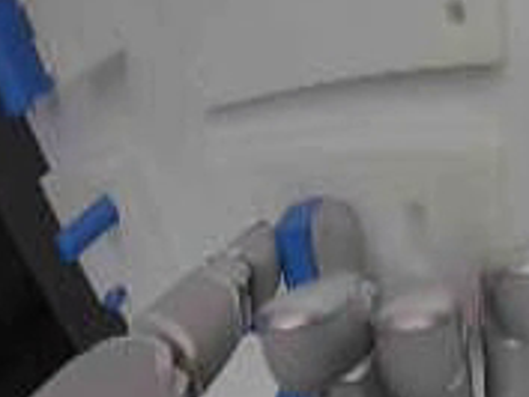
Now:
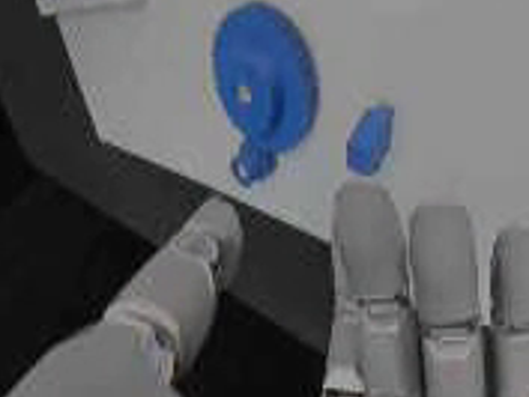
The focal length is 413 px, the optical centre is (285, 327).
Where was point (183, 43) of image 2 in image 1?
[255, 388]
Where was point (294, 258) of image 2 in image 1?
out of view
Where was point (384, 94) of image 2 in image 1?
out of view
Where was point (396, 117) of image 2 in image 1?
out of view
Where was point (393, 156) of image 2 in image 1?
out of view
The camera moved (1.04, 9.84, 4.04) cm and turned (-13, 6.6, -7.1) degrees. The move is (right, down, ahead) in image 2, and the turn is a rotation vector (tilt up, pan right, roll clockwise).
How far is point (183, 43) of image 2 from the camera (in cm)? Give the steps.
In image 1: (255, 388)
Lens distortion: too large to triangulate
Estimated depth ≈ 20.8 cm
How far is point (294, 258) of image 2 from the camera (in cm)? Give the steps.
In image 1: out of view, so can't triangulate
Estimated depth ≈ 27.1 cm
